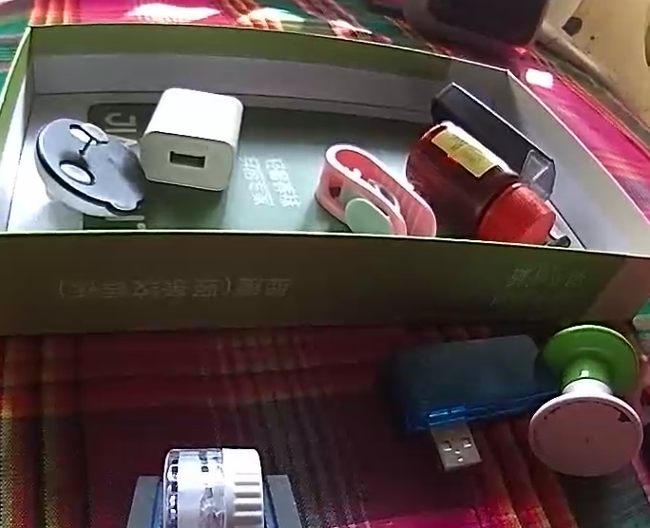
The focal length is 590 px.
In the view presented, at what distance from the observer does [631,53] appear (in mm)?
603

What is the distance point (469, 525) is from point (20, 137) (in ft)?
0.657

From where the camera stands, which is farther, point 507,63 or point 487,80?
point 507,63

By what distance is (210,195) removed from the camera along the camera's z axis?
7.98 inches

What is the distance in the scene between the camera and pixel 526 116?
0.938ft

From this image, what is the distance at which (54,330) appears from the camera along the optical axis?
0.141 metres

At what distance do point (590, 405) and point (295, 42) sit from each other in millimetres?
197

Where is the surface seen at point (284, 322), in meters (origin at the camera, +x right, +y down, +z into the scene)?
(-0.011, 0.016, 0.163)

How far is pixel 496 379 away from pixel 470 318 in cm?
3.4

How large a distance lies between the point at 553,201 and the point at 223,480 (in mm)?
226

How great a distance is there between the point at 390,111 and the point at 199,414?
7.81 inches

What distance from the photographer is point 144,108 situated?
239 millimetres

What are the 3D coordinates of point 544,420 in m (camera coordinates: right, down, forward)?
(0.061, 0.040, 0.147)

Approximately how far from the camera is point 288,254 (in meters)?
0.145

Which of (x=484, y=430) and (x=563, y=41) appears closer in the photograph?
(x=484, y=430)

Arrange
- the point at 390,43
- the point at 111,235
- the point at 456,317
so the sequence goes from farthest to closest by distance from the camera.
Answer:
the point at 390,43 → the point at 456,317 → the point at 111,235

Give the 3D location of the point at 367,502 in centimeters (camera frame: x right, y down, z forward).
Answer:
(1.2, 5.7, 13.4)

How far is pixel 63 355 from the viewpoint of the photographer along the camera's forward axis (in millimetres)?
139

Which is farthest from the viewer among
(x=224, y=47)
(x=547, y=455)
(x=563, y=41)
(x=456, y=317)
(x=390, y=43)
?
(x=563, y=41)

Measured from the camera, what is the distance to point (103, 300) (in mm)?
138

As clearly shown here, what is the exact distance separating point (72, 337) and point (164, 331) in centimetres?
2.5

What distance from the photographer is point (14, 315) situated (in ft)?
0.435

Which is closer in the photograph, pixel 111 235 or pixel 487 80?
pixel 111 235
